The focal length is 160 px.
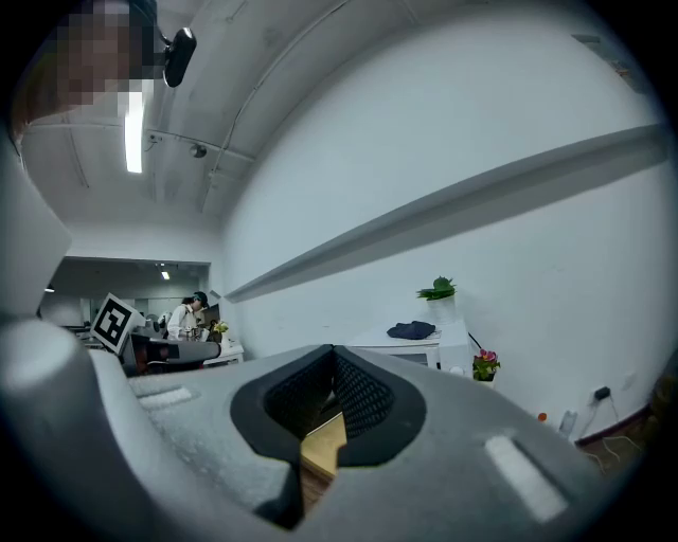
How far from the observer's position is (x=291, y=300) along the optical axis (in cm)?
136.6

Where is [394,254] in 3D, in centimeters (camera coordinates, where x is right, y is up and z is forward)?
(28.2, 8.1, 78.4)

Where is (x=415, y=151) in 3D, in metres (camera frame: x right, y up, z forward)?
(0.343, 0.531, 0.578)

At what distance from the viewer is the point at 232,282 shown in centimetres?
218.6

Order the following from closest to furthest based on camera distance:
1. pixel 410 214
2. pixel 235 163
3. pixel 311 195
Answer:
pixel 410 214
pixel 311 195
pixel 235 163

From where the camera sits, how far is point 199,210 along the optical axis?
259.3cm

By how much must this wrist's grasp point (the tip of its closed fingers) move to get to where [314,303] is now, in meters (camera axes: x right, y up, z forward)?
(-0.180, -0.193, 1.068)

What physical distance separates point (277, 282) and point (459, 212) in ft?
5.027

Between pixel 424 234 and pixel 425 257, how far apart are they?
0.361ft

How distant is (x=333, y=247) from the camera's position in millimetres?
1000

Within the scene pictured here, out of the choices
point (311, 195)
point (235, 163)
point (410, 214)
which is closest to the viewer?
point (410, 214)

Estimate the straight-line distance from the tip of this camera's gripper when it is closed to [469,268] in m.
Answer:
0.727

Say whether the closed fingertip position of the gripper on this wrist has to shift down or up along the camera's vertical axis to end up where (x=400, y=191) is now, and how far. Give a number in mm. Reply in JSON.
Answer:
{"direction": "up", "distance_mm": 400}

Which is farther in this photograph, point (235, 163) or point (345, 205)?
point (235, 163)

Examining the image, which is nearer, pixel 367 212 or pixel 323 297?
pixel 367 212

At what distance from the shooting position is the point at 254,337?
2.004m

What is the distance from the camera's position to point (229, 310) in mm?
2747

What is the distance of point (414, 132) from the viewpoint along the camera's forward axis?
57.1 centimetres

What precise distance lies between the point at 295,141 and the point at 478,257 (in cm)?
161.5

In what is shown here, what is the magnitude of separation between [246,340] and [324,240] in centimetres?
235.9

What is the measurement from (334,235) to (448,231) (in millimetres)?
571

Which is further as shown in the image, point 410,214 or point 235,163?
point 235,163

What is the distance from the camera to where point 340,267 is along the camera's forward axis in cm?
100.7

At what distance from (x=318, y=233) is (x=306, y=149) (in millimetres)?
741

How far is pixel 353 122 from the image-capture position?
31.18 inches

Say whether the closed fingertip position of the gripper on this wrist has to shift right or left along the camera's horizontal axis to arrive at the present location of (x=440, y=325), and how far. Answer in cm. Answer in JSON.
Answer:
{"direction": "right", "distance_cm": 36.9}

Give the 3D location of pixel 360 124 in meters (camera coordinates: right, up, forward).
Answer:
(0.130, 0.880, 0.758)
